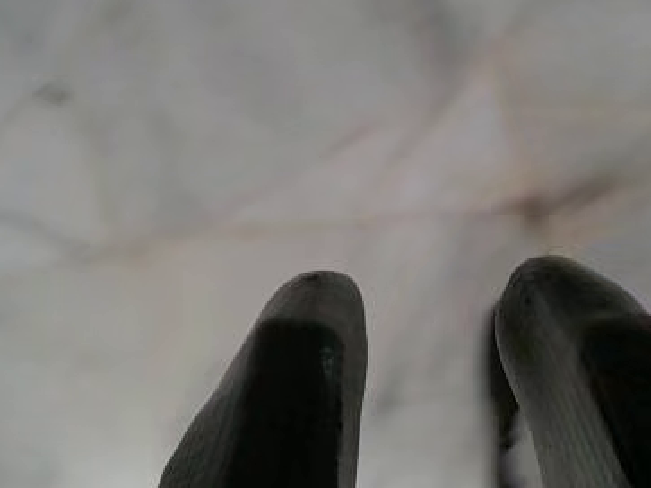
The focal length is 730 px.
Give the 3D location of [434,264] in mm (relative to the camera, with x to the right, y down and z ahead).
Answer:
(101, 19, 658)

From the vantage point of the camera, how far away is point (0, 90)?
757 millimetres

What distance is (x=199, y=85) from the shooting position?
2.389 feet

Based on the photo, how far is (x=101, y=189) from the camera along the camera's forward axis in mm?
733

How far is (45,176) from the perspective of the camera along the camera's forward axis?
74.4cm

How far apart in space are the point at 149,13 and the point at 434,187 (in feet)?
1.110

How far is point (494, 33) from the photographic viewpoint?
2.208 ft

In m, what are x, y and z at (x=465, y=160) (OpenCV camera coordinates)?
(0.130, -0.076, 0.660)

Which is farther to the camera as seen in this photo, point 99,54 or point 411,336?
point 99,54

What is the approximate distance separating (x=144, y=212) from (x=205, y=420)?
0.673m

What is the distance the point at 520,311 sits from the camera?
0.091 metres

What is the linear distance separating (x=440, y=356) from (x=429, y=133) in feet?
0.672

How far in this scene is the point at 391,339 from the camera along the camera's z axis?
66.1 centimetres

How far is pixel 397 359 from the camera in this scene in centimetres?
66.0

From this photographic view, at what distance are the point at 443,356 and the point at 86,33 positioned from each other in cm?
47.6

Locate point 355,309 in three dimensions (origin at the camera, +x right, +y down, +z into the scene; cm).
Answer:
(0.4, 0.9, 9.5)

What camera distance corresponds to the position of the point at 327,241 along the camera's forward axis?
67.8 centimetres

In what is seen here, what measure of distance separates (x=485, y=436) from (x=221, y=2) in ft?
1.608

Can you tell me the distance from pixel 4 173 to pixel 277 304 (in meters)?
0.734
